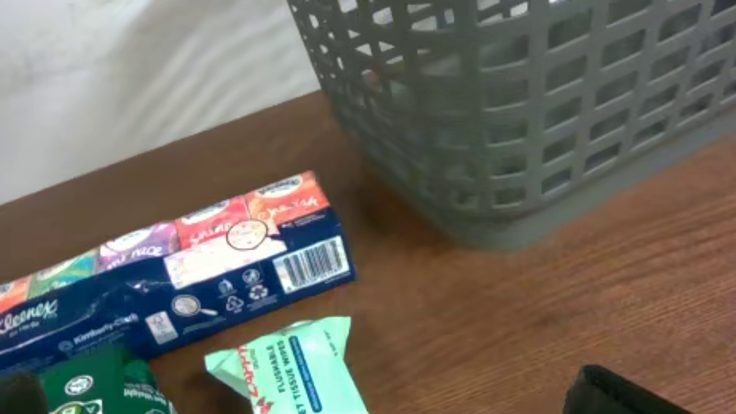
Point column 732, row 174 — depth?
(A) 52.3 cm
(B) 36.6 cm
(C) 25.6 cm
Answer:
B
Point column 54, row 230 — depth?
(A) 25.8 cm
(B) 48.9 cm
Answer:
B
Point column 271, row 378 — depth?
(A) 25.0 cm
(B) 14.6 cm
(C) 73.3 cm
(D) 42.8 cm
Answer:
A
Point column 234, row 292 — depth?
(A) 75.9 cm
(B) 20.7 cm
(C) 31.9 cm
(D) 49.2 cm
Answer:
C
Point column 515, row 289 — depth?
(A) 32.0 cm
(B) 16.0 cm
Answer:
A
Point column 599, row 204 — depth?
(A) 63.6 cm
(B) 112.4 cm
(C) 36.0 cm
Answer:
C
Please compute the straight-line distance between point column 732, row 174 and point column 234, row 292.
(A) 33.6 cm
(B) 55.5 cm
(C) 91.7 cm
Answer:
A
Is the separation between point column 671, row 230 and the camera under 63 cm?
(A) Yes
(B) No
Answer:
A
